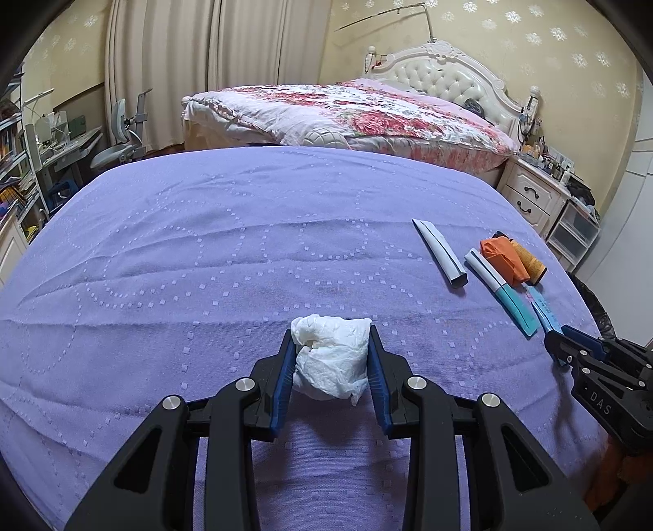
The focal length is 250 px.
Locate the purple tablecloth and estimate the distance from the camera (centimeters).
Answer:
(204, 253), 17.8 centimeters

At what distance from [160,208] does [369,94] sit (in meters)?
1.84

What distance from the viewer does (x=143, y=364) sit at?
0.11m

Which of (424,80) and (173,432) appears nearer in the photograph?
(173,432)

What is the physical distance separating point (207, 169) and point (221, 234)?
0.536 feet

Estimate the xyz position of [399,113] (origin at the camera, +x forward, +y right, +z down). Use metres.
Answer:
(0.830, 0.280, -0.649)

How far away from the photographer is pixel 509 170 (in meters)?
1.31

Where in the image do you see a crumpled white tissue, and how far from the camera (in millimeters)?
[331, 359], 96 millimeters

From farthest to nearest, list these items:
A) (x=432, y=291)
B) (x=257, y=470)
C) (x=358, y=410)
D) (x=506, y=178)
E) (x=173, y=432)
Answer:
(x=506, y=178) → (x=432, y=291) → (x=358, y=410) → (x=257, y=470) → (x=173, y=432)

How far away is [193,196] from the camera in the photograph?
0.24 metres

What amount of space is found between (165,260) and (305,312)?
0.400ft

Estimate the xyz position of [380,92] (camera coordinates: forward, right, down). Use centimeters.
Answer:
(172.2, 43.4, -158.3)

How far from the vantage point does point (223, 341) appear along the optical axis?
130 mm

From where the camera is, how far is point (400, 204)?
10.40 inches

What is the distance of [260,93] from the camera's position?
91.3 cm

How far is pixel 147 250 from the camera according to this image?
0.17 meters

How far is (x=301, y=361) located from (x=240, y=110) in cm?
85.0

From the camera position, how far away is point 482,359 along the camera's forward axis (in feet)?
0.45

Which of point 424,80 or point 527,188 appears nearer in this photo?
point 527,188
